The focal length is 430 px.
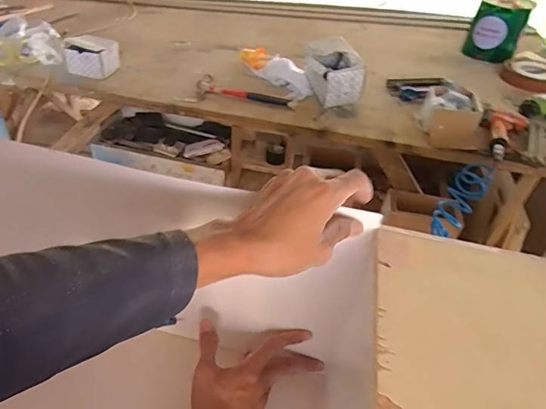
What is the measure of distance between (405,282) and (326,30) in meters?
1.69

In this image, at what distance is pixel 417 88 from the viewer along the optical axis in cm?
138.8

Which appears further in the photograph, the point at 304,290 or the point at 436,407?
the point at 304,290

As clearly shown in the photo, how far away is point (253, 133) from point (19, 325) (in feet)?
3.76

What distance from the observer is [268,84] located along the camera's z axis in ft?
4.32

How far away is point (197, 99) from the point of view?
1.28 meters

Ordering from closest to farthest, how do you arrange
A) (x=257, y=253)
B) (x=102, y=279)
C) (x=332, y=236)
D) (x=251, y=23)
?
(x=102, y=279) → (x=257, y=253) → (x=332, y=236) → (x=251, y=23)

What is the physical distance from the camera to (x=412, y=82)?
55.98 inches

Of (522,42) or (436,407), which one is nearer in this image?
(436,407)

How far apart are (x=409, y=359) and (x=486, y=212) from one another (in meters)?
1.33

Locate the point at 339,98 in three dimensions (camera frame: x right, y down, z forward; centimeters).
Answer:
(19.3, -31.5, 129.9)

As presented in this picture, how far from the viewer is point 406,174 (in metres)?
1.40

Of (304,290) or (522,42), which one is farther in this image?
(522,42)

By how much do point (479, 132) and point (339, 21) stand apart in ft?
3.05

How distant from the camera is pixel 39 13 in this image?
1.65 metres

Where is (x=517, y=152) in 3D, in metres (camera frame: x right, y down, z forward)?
(0.610, -0.130, 1.149)

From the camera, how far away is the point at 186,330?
58.9 cm

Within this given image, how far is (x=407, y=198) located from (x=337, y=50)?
485 millimetres

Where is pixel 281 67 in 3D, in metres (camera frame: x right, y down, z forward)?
(0.023, -0.445, 1.401)

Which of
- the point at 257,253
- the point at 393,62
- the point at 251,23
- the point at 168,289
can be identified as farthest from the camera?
the point at 251,23

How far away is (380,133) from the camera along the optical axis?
1.22 metres

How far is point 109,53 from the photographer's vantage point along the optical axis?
1.29 m

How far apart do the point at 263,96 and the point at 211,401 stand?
3.278 feet
